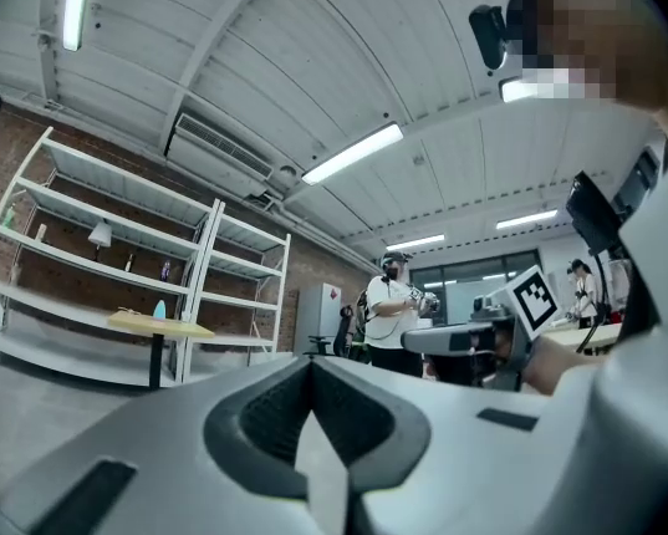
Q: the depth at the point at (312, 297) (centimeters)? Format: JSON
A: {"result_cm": 299.3}
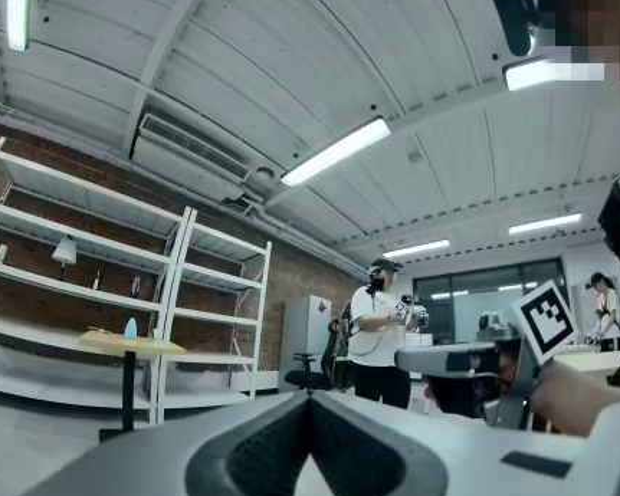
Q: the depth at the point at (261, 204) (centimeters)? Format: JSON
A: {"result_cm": 301.0}
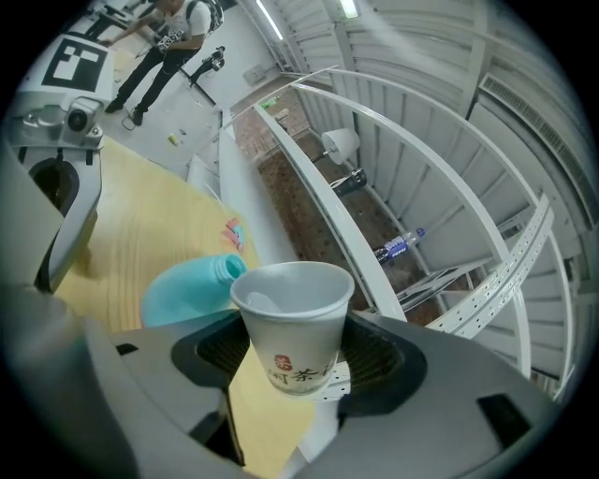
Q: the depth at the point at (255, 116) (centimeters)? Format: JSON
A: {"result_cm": 236.9}
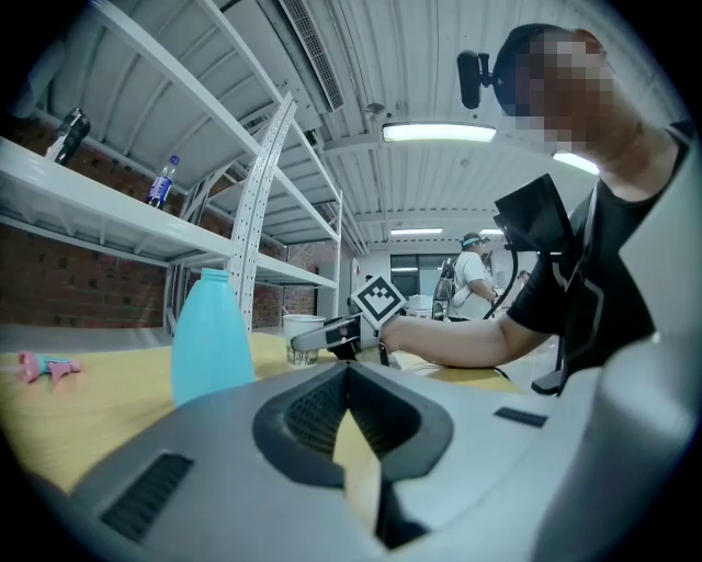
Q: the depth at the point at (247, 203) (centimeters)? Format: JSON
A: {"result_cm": 49.3}
